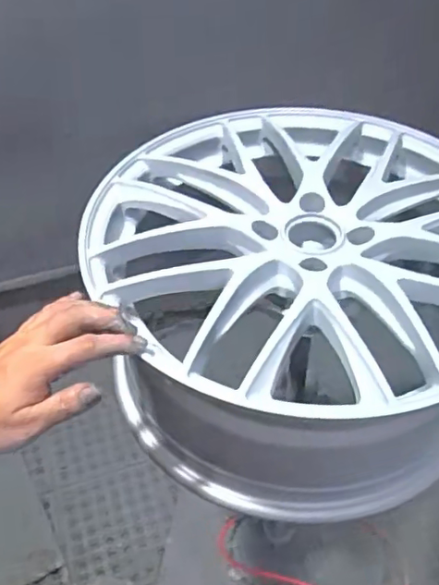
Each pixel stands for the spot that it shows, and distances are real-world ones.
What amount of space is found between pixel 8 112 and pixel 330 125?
3.014 feet

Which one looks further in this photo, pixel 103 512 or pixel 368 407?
pixel 103 512

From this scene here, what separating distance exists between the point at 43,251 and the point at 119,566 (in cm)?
75.9

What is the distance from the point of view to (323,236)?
63.1cm

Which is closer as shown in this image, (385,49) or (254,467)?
(254,467)

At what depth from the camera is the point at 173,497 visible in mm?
1396

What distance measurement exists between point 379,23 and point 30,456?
144.0cm

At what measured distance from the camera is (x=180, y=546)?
4.283 ft

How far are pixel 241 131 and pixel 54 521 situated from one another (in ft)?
3.390

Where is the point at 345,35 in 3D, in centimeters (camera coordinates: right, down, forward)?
(36.3, -73.2, 168.7)

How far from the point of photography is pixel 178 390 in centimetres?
53.2

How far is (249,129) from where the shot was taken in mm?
763

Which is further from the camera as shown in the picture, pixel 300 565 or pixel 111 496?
pixel 111 496

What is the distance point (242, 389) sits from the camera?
0.457 meters

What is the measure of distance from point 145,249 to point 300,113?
12.52 inches

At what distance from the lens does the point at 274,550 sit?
124.4 centimetres

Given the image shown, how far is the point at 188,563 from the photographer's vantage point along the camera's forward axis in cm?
127.7

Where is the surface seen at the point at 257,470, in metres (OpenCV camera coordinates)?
(0.037, 0.177, 0.554)

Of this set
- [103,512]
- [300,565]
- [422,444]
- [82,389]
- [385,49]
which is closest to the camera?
[82,389]

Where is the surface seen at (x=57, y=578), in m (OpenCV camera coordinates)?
(-0.361, 0.640, 1.264)

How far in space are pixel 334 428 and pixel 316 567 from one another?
90.6cm

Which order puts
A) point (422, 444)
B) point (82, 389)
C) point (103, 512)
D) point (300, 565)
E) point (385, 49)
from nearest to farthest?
point (82, 389)
point (422, 444)
point (300, 565)
point (103, 512)
point (385, 49)

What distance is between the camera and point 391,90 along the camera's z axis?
165.3cm
